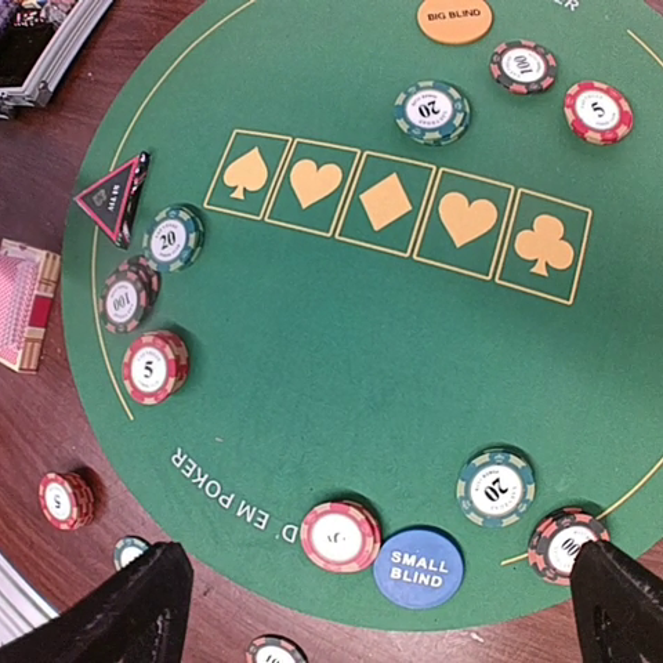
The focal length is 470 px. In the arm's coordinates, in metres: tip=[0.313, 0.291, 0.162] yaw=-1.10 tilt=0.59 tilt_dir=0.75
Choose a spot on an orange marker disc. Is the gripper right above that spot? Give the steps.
Orange marker disc: at (457, 18)
Going straight down, the gripper lands at: (432, 473)
Error right in the image ≈ 0.032 m
Error up in the image ≈ 0.277 m
Image right, in the arm's axes = (cos(yaw), sin(yaw)) = (cos(-1.10), sin(-1.10)) = (0.454, -0.891)
Image up, in the arm's axes = (-sin(yaw), cos(yaw)) = (0.891, 0.454)
Move = error right × image right + error up × image up = 0.032 × (0.454, -0.891) + 0.277 × (0.891, 0.454) = (0.261, 0.097) m
Goal = tip + move = (0.313, 0.291) + (0.261, 0.097) = (0.574, 0.388) m
Distance to move = √(0.261² + 0.097²) = 0.278 m
Lined up (within 0.02 m)? 0.278 ≥ 0.02, so no
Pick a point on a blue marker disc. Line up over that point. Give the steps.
Blue marker disc: at (419, 567)
Going straight down, the gripper lands at: (432, 473)
Error right in the image ≈ -0.007 m
Error up in the image ≈ -0.051 m
Image right, in the arm's axes = (cos(yaw), sin(yaw)) = (cos(-1.10), sin(-1.10)) = (0.454, -0.891)
Image up, in the arm's axes = (-sin(yaw), cos(yaw)) = (0.891, 0.454)
Move = error right × image right + error up × image up = -0.007 × (0.454, -0.891) + (-0.051) × (0.891, 0.454) = (-0.049, -0.017) m
Goal = tip + move = (0.313, 0.291) + (-0.049, -0.017) = (0.264, 0.274) m
Distance to move = √((-0.049)² + (-0.017)²) = 0.052 m
Lined up before moving (within 0.02 m)? 0.052 ≥ 0.02, so no
